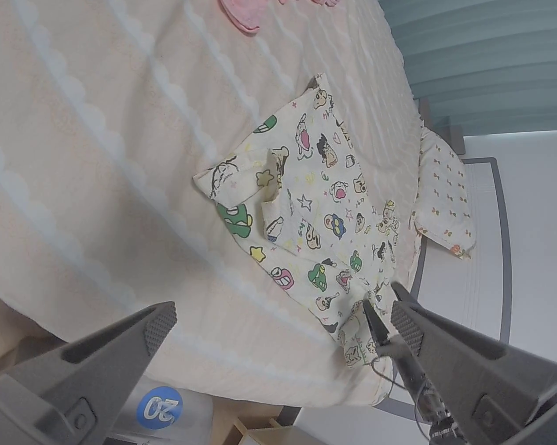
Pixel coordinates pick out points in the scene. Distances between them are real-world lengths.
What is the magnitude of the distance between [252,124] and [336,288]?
288 mm

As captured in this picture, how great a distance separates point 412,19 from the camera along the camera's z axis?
0.866m

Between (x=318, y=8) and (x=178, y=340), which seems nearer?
(x=178, y=340)

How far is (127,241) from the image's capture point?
16.4 centimetres

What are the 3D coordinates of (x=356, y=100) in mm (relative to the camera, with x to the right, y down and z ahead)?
(174, -269, 448)

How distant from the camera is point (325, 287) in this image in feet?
1.141

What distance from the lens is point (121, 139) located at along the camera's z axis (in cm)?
15.3

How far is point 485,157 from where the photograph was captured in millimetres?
1136

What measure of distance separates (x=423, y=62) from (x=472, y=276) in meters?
1.277

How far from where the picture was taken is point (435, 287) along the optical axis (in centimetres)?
92.9

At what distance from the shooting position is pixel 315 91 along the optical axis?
0.295 m

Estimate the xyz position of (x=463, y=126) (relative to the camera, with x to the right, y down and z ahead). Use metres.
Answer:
(1.387, -0.680, 1.308)

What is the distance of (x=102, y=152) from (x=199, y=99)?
0.107 m

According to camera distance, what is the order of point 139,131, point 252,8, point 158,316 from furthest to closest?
point 252,8 > point 139,131 > point 158,316

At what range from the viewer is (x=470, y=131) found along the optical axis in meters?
1.279

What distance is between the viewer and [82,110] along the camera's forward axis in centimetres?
12.7

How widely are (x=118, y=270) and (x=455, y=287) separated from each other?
1.203 metres

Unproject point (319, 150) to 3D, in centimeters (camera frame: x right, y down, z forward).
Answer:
(6.2, -10.8, 32.8)

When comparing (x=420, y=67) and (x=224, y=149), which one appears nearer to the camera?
(x=224, y=149)

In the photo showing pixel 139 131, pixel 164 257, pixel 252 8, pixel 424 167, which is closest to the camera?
pixel 139 131

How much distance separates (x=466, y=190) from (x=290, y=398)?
131.8 centimetres

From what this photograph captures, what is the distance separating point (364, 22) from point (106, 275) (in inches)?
35.99

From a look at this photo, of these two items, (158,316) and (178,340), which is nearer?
(158,316)
